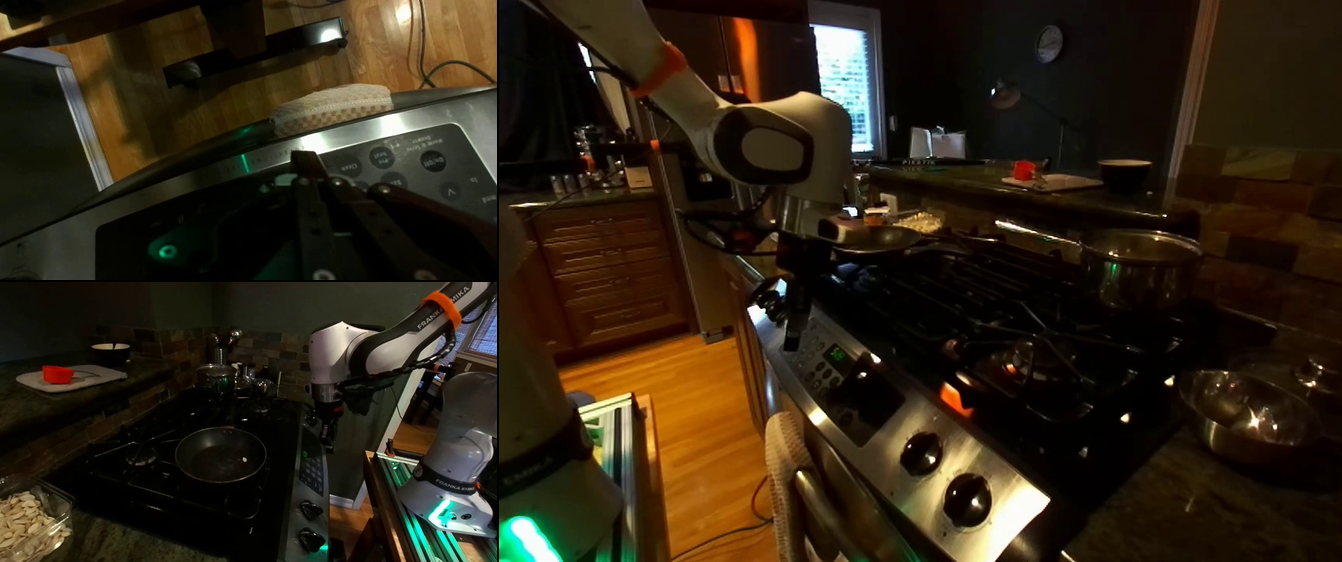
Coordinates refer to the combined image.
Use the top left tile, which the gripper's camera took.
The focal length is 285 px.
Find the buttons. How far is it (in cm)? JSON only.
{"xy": [382, 157], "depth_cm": 22.1}
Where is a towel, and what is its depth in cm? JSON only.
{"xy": [334, 106], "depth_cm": 36.9}
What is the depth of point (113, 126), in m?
1.127
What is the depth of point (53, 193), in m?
0.865
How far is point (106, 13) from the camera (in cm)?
34.7
